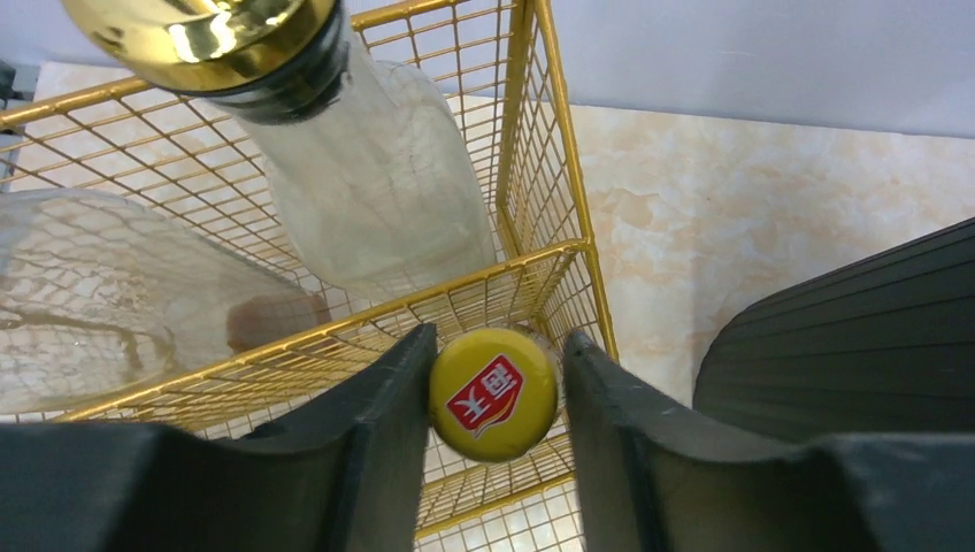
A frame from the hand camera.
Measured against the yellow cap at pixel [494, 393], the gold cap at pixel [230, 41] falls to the left in the image.
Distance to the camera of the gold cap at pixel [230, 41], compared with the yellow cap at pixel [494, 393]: closer.
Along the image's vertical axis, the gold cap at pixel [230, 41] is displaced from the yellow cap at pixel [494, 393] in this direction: up.
